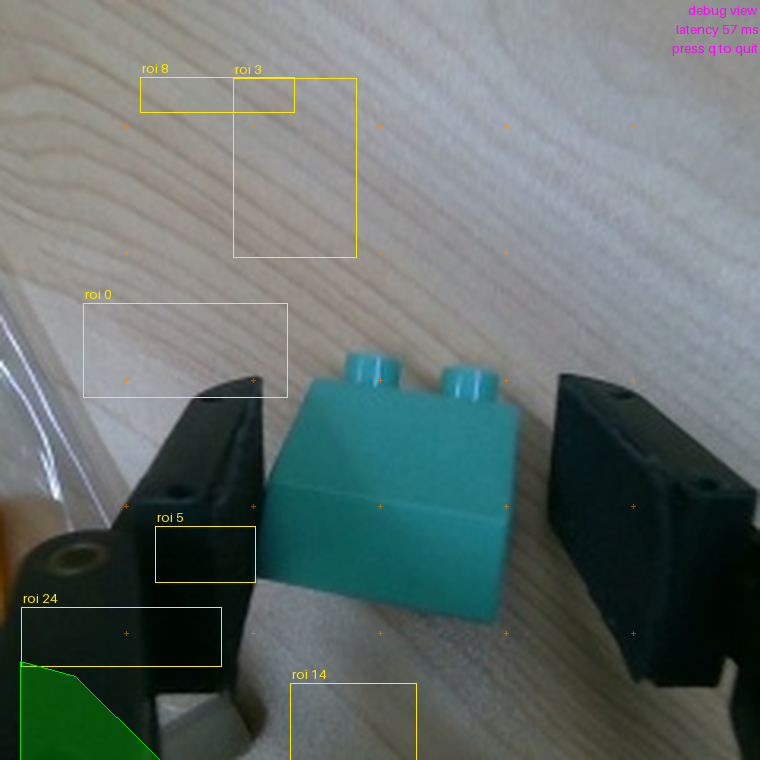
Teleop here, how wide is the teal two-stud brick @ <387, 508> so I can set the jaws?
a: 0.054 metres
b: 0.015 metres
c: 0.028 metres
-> c
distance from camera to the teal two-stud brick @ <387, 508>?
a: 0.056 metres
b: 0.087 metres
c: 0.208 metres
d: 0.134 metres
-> b
